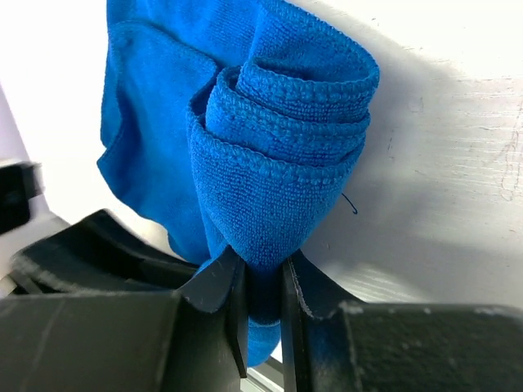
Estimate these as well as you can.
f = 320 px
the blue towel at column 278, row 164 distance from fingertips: 0.063 meters
